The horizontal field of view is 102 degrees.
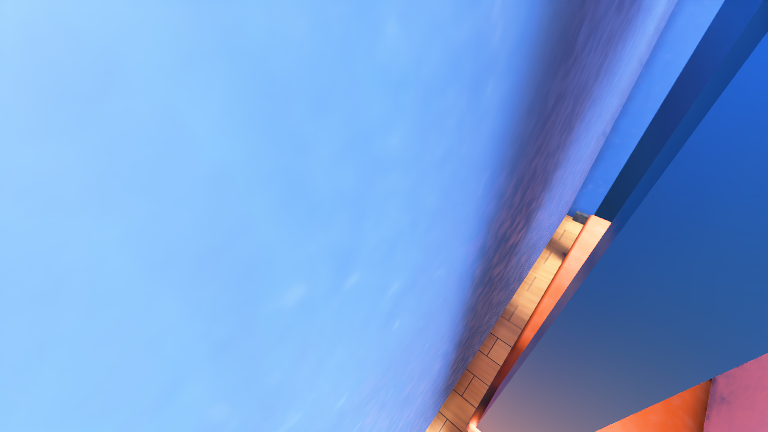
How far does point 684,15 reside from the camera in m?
1.420

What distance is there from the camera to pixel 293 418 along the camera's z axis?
11.80 inches

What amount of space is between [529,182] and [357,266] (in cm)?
54.0

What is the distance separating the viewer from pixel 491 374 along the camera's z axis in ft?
5.479

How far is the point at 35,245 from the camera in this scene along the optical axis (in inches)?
3.85

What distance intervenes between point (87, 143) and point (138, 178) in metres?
0.018

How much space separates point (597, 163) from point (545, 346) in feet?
6.790

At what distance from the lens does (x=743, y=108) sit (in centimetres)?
16.9

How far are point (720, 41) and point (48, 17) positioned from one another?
66.80 inches

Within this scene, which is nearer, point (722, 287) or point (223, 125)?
point (223, 125)

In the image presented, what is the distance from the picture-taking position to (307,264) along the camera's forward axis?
0.208m

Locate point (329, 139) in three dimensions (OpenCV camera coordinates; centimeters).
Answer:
(-3.0, -4.2, 17.2)

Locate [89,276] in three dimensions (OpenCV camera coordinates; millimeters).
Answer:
(-105, 22, 113)

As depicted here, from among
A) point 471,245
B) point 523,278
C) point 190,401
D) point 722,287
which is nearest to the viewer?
point 190,401

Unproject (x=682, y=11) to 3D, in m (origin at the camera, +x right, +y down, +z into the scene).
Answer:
(1.341, -0.919, 1.417)

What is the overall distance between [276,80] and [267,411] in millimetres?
252

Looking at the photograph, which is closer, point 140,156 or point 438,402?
point 140,156

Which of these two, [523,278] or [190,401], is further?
[523,278]

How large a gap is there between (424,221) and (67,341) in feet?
0.875

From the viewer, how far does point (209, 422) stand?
204mm

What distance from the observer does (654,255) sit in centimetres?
24.7

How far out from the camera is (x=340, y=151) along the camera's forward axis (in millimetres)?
183

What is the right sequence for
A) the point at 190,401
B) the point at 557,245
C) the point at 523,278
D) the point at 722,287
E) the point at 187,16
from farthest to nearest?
the point at 557,245 → the point at 523,278 → the point at 722,287 → the point at 190,401 → the point at 187,16
